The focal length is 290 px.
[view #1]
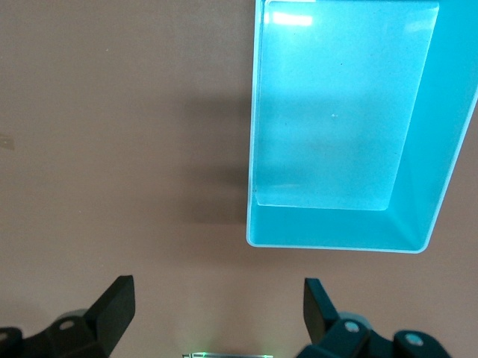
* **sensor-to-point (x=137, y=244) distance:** 514 mm
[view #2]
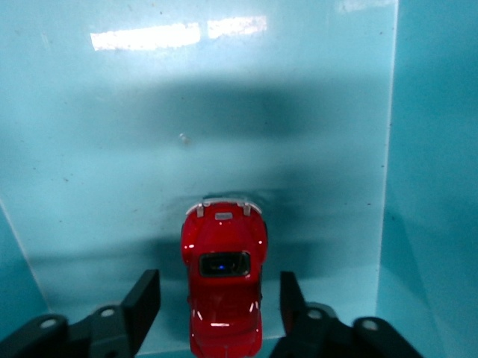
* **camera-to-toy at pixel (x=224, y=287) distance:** 144 mm
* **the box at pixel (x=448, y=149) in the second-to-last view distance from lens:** 341 mm
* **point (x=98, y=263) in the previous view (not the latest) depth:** 533 mm
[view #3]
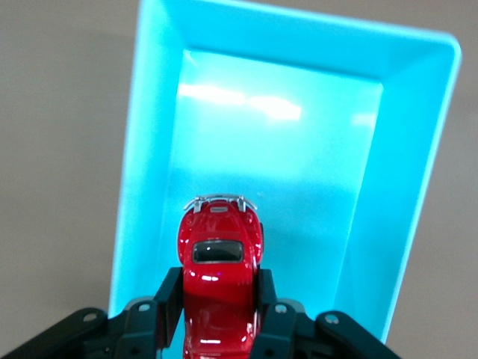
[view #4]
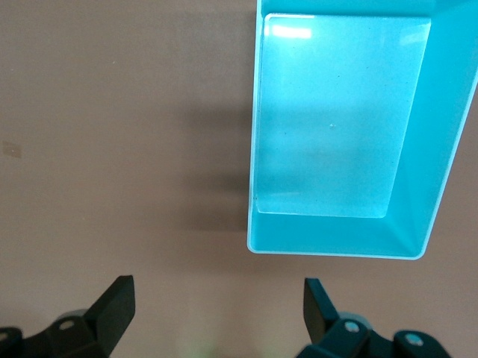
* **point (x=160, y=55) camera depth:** 404 mm
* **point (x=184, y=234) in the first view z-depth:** 501 mm
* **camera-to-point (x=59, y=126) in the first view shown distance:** 437 mm
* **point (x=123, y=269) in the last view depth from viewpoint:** 536 mm
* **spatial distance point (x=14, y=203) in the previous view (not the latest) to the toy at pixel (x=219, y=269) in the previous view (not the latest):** 329 mm
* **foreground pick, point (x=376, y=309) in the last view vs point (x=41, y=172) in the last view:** point (x=41, y=172) in the last view
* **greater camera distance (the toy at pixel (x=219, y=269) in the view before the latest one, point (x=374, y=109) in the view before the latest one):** point (x=374, y=109) in the view before the latest one
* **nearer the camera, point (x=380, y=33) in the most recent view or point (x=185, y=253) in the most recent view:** point (x=380, y=33) in the most recent view
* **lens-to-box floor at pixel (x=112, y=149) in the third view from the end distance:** 157 mm
